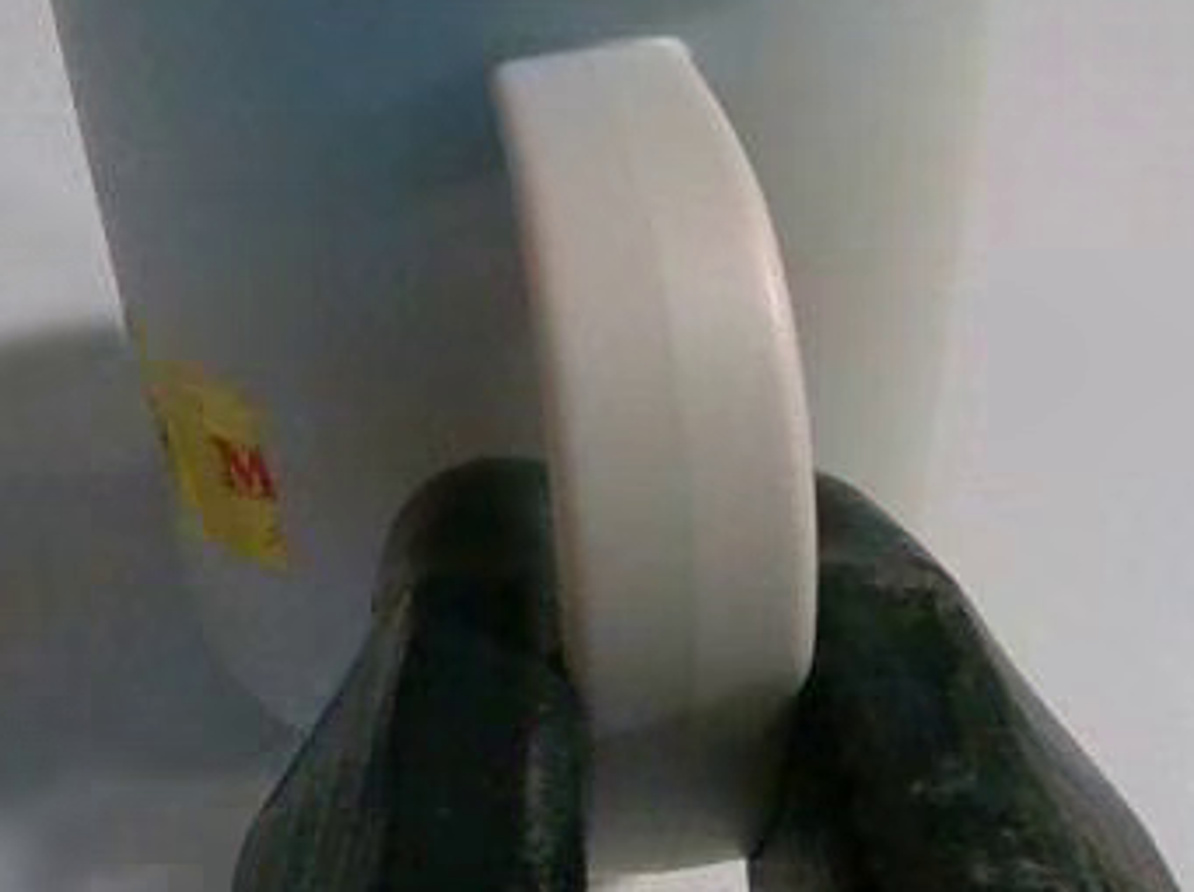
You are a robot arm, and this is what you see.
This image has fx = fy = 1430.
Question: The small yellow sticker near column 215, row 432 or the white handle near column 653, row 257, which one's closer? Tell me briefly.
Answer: The white handle is in front.

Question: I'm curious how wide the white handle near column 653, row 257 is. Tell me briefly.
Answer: About 0.5 inches.

